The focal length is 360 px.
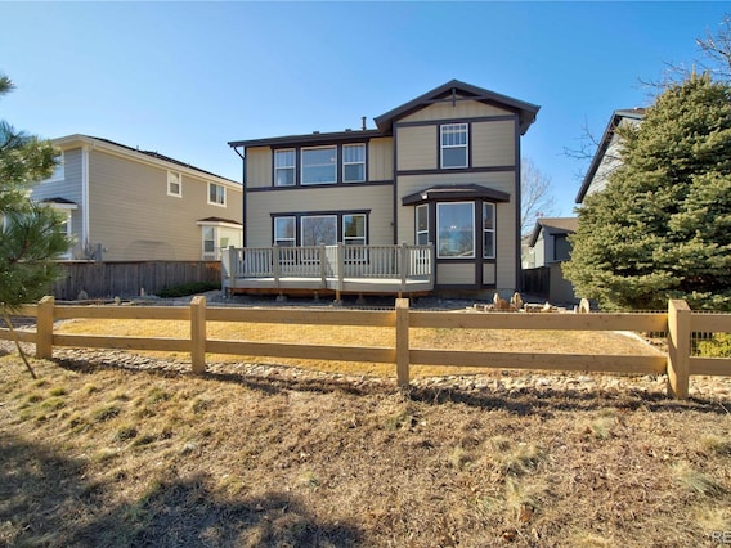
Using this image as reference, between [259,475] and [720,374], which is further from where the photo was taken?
[720,374]

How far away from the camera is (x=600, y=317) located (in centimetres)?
359

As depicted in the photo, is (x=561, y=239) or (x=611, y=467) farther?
(x=561, y=239)

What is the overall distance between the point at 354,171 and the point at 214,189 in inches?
451

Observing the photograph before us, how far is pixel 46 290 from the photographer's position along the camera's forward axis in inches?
140

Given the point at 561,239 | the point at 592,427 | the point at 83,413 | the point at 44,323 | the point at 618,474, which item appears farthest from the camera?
the point at 561,239

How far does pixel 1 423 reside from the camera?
3.93m

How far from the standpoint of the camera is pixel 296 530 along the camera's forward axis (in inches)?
87.9

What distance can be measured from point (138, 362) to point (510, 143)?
469 inches

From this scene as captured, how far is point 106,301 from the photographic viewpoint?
11.4m

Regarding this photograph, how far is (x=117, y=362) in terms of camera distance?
5343 mm

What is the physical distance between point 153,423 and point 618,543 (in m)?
3.85

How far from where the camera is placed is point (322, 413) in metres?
3.55

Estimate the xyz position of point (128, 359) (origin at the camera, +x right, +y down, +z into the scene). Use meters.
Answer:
(-3.47, 1.25, 5.48)

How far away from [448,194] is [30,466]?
10.6 m

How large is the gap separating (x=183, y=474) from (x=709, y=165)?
8.47 m

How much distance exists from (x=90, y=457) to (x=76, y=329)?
5723 mm

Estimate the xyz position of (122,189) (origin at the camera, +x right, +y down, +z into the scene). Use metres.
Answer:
(-10.81, -3.79, 16.73)

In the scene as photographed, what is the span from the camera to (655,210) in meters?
5.90

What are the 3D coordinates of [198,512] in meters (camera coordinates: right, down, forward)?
(-1.11, 1.60, 2.47)

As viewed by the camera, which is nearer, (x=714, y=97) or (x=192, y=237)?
(x=714, y=97)

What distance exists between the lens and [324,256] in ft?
34.4

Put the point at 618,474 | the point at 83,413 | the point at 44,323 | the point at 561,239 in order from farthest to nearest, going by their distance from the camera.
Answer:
the point at 561,239 → the point at 44,323 → the point at 83,413 → the point at 618,474
